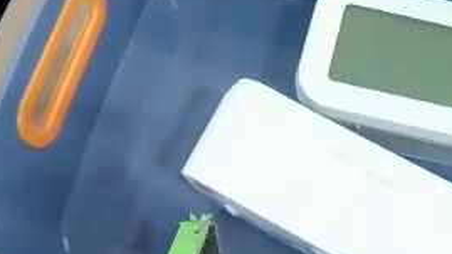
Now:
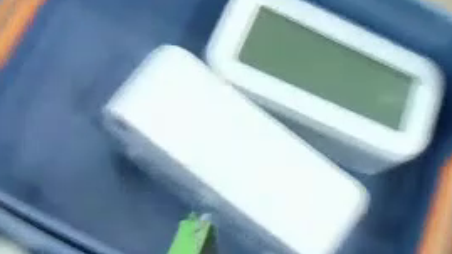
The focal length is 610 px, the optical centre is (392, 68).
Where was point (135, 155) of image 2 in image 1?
[233, 211]
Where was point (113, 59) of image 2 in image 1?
[194, 100]
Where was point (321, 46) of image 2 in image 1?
[433, 39]
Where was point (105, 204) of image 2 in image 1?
out of view
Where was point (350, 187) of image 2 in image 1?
out of view
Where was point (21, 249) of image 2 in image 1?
out of view
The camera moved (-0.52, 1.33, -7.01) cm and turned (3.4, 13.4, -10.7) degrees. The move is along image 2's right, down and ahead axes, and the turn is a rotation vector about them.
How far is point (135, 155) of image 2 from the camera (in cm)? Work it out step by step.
Match in image 1: (233, 211)
Lens distortion: too large to triangulate
Depth by eye ~ 31.4 cm
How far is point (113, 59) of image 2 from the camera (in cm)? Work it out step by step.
Match in image 1: (194, 100)
Lens distortion: too large to triangulate
Depth by eye ~ 34.5 cm
